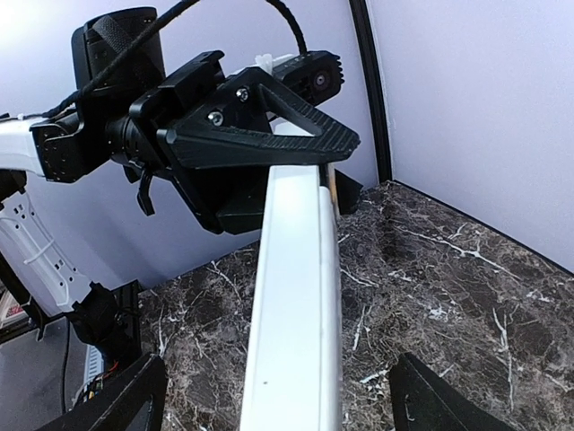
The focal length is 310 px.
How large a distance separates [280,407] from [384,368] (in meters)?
0.366

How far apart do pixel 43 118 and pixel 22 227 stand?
0.215m

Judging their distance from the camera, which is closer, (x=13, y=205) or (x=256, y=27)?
(x=13, y=205)

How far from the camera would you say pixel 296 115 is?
141 millimetres

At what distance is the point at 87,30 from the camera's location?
158 mm

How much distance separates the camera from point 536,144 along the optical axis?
0.390 metres

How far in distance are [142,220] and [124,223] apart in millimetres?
41

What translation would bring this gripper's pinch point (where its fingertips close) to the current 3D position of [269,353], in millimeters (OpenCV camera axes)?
(-3, -16, -17)

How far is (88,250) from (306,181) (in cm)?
65.9

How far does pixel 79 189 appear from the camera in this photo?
21.50 inches

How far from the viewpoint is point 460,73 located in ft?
1.586

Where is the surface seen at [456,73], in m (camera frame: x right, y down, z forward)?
(0.350, -0.282, 0.493)

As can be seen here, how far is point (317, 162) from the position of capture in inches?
4.88

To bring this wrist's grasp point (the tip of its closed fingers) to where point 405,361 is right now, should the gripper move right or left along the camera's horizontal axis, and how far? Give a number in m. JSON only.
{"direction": "right", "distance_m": 0.041}

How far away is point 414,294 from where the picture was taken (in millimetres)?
459

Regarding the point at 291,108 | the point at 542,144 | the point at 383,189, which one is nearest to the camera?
the point at 291,108

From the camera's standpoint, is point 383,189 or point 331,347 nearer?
point 331,347

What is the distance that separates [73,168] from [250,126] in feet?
0.546

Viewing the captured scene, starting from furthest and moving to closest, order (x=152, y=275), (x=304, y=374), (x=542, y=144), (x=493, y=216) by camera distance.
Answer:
(x=152, y=275) → (x=493, y=216) → (x=542, y=144) → (x=304, y=374)

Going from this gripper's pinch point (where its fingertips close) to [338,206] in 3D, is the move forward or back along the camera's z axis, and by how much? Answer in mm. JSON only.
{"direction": "forward", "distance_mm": 48}

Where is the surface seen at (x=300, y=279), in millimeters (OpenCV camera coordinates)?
(7, 19, 91)

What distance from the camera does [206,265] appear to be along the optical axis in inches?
26.41

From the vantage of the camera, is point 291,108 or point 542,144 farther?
point 542,144

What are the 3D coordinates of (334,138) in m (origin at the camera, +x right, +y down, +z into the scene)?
(0.023, -0.033, 0.125)

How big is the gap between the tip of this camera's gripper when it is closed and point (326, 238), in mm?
48

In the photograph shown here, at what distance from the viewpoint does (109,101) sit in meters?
0.208

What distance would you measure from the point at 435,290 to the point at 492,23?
47.1 cm
